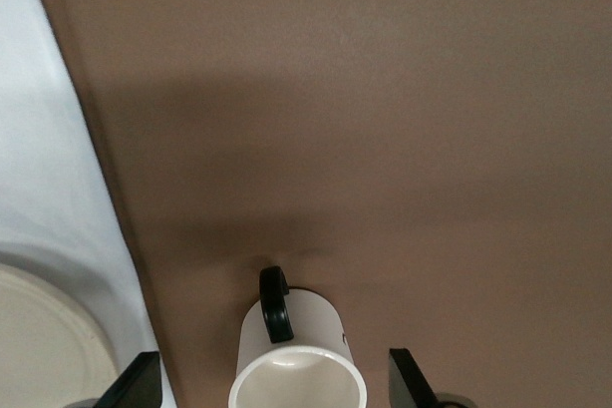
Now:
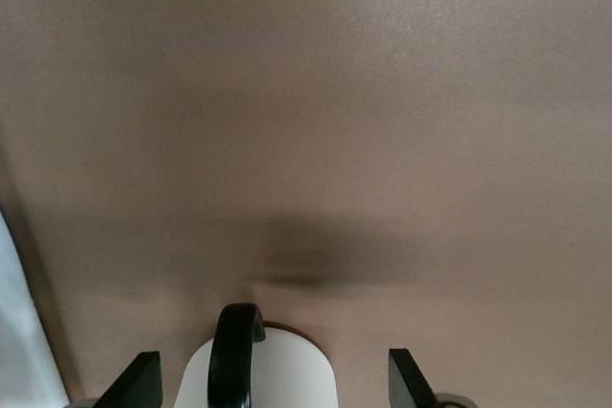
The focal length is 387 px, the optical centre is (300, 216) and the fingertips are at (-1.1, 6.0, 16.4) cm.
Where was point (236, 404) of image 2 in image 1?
[279, 313]
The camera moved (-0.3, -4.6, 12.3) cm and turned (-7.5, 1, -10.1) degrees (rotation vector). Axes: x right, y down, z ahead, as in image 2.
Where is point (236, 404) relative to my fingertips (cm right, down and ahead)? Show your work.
Match in image 1: (279, 313)
Lens distortion: small
Corrected for the turn = (279, 313) rotated by (7.5, -1, 10.1) degrees = (261, 255)
Disparity in y = 255 - 404 = -149 px
Pixels from centre = 255 - 216 = 39 px
Depth = (focal length * move down - pixels from centre * move ahead) / disparity = (387 * (-4.6) - 39 * 12.3) / (-149) = (-1780.2 - 479.7) / (-149) = -2259.9 / (-149) = 15.2 cm
Right of the camera = (x - centre x) * depth / focal length = (236 - 300) * 15.2 / 387 = -2.5 cm
Down from the camera = (y - centre y) * depth / focal length = (404 - 216) * 15.2 / 387 = 7.4 cm
Offset = (right, down, depth) - fingertips = (-2.5, 7.4, 15.2) - (-1.1, 6.0, 16.4) = (-1.4, 1.4, -1.2) cm
Would the fingertips close on that exact spot? maybe
